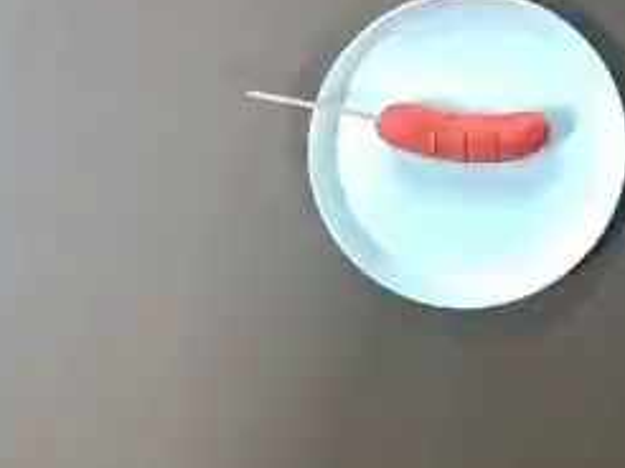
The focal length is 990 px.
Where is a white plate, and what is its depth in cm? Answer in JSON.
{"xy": [445, 232], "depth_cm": 59.2}
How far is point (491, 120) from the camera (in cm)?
56.1
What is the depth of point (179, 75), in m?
0.586
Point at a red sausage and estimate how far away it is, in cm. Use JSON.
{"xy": [428, 130], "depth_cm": 55.4}
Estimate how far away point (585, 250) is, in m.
0.573
